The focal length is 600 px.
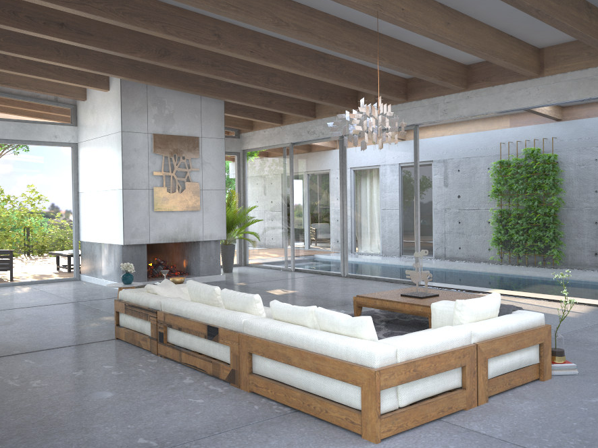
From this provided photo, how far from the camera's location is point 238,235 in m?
14.1

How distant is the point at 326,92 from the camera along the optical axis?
34.5ft

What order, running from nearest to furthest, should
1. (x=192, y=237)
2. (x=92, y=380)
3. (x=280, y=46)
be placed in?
(x=92, y=380), (x=280, y=46), (x=192, y=237)

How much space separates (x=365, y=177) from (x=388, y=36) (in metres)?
3.51

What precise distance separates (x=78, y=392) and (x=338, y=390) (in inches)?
80.8

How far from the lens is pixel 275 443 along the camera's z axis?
344 centimetres

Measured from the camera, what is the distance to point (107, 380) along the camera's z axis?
4762mm

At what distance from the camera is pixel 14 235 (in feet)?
35.9

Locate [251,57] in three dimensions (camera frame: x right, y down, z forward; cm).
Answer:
(-65, -226, 807)

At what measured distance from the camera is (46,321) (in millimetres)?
7328

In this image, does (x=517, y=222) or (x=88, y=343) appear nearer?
(x=88, y=343)

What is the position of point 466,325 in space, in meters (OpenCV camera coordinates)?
(1.16, 0.71, 4.18)

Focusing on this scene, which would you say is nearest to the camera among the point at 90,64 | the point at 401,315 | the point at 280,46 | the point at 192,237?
the point at 401,315

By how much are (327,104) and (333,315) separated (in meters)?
7.26

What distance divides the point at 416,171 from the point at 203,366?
6.35 meters

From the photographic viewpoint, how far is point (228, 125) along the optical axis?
1320 cm

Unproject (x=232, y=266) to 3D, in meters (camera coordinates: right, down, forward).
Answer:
(-1.41, 0.91, 12.73)

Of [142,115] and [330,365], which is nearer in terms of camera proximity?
[330,365]

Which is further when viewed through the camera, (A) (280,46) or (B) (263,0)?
(A) (280,46)

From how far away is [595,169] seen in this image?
39.3 feet

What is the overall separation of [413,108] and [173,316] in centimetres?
630

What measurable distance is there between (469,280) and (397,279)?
1653 mm

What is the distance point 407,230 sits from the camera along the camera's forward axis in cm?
1042
